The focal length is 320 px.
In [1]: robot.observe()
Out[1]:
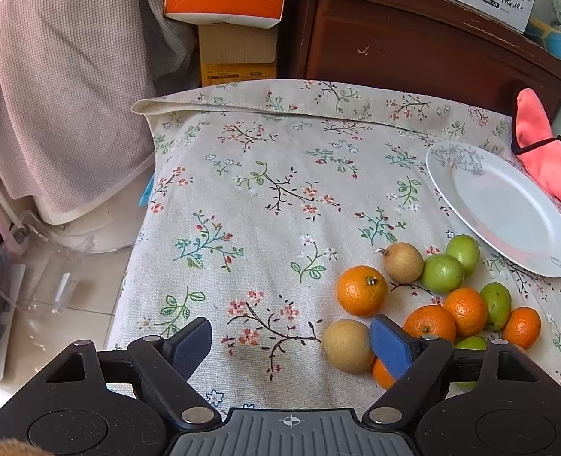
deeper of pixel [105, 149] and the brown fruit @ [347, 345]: pixel [105, 149]
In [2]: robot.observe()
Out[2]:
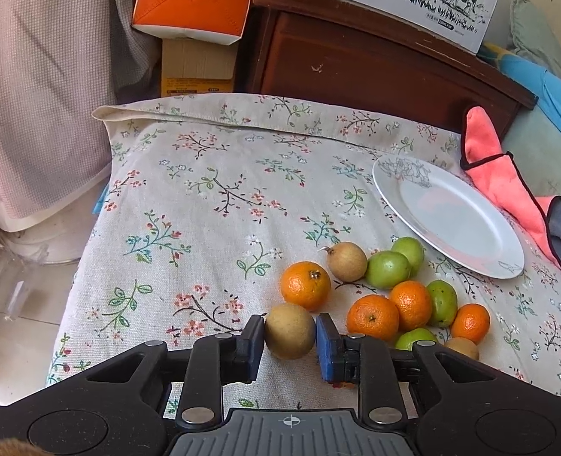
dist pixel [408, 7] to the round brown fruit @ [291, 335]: 0.462 m
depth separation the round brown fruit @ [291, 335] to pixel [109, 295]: 0.036 m
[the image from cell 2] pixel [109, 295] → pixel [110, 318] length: 0.017 m
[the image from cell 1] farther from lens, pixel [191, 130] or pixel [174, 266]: pixel [191, 130]
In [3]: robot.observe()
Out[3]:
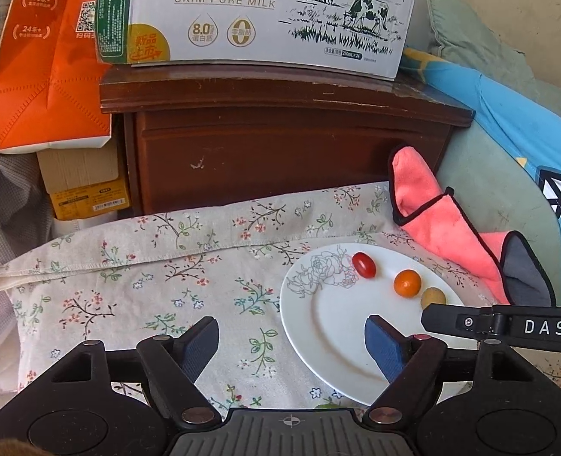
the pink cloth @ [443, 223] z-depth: 0.408 m
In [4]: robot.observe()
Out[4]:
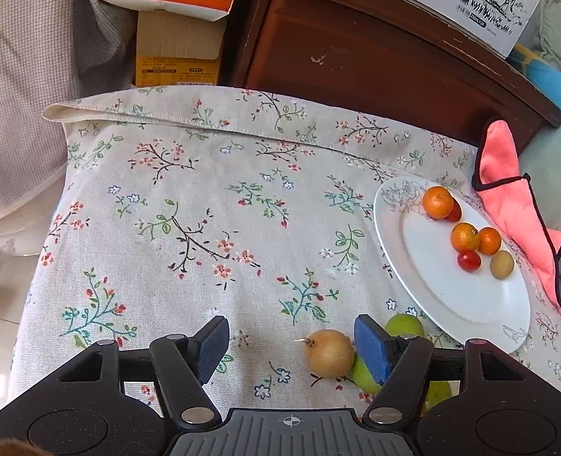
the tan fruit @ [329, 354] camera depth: 0.161 m
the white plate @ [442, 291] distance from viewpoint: 0.236 m
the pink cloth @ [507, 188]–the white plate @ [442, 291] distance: 0.248 m
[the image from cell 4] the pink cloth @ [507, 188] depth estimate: 0.363 m
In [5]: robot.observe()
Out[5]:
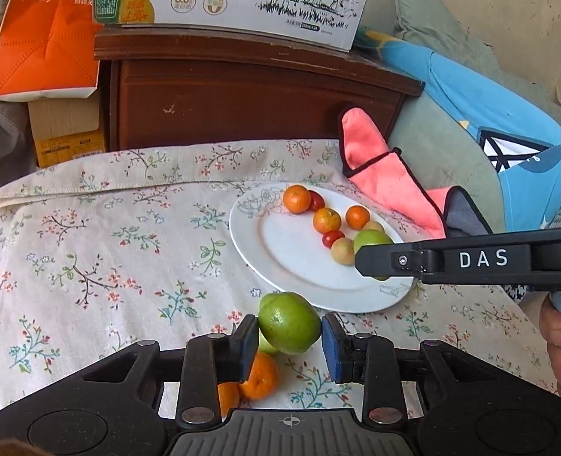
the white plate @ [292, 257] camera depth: 0.311 m
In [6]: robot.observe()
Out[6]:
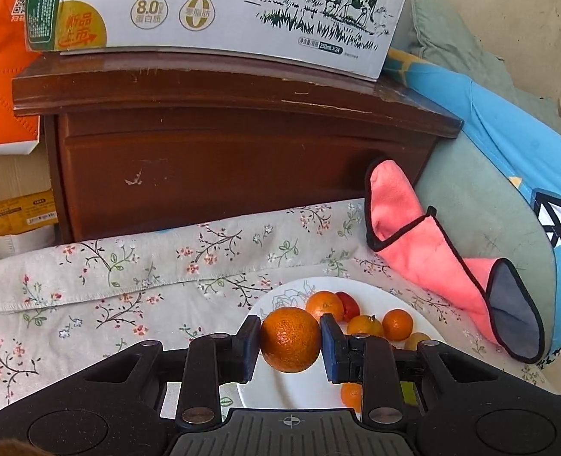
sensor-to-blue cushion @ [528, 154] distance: 0.295 m
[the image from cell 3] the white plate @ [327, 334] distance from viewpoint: 0.265 m
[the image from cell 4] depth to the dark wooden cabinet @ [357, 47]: 0.286 m
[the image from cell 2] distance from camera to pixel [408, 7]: 0.355 m
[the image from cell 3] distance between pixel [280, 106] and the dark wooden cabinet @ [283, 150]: 0.061 m
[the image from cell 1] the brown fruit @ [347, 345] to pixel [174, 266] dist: 0.120 m
